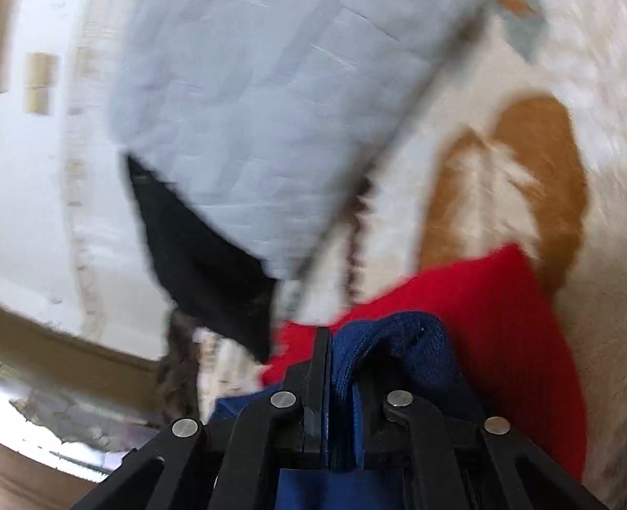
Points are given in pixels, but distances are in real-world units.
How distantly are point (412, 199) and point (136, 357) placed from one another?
138.0 centimetres

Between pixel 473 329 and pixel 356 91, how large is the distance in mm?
173

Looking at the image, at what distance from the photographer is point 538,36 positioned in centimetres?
10.8

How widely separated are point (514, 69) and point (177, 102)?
281 mm

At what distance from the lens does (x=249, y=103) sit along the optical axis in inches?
9.10

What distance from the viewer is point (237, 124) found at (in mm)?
244

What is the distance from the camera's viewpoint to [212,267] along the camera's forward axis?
0.365m

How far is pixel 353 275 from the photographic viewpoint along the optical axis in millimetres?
236

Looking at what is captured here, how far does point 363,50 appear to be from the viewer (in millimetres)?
181

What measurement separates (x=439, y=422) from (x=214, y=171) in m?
0.270

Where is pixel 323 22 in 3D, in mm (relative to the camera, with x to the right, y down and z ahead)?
(4, -161, 178)

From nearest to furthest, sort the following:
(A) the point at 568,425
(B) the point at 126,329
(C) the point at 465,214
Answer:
(A) the point at 568,425 < (C) the point at 465,214 < (B) the point at 126,329

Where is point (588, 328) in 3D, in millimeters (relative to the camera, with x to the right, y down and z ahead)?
(90, 25, 74)

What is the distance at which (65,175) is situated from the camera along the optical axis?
682mm

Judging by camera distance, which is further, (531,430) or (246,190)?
(246,190)

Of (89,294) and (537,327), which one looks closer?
(537,327)

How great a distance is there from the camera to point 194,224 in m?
0.362

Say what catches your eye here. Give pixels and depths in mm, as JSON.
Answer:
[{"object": "navy hem", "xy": [411, 339], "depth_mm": 96}]
